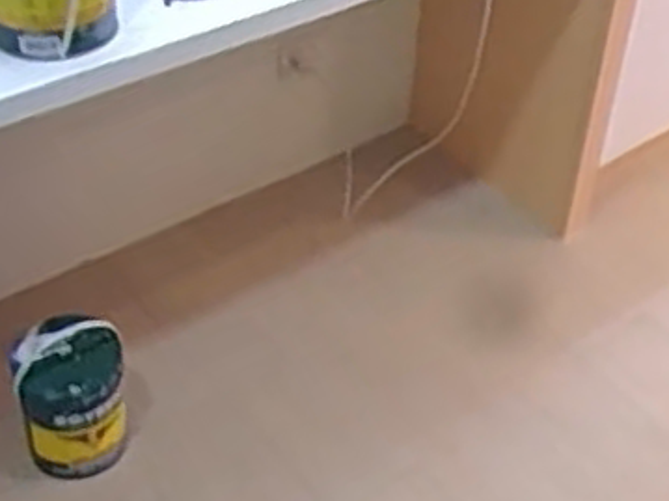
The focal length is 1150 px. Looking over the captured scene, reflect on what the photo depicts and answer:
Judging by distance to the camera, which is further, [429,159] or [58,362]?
[429,159]

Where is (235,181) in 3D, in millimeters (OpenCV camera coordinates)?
(-232, -163, 2712)

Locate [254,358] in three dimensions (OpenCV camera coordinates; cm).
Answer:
(-14.0, 18.9, 203.6)

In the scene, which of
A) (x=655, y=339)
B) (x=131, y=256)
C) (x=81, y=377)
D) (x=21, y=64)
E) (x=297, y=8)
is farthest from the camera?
(x=131, y=256)

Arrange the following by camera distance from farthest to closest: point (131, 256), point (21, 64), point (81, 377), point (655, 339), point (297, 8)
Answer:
point (131, 256) > point (655, 339) > point (81, 377) > point (297, 8) > point (21, 64)

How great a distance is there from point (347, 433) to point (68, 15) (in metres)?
0.88

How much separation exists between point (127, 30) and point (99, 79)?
0.08 metres

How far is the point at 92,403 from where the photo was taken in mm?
1876

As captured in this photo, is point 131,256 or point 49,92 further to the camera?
point 131,256

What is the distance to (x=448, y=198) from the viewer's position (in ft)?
8.10

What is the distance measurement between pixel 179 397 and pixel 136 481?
0.506 ft

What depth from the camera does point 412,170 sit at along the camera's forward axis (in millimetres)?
2427

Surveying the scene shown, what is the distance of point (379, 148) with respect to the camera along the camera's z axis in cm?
272.3

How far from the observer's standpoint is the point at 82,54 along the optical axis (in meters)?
1.47

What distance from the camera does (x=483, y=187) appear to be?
248.5 cm

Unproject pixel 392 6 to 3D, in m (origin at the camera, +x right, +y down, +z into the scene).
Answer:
(0.114, -0.481, 2.243)

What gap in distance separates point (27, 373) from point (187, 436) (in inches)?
11.84

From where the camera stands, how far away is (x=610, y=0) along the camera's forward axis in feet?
7.02

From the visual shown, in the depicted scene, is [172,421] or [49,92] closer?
[49,92]

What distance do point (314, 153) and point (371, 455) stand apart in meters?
0.90

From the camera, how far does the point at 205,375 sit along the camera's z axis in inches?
78.78

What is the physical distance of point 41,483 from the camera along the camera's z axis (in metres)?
1.97

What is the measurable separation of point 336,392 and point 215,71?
0.76 metres
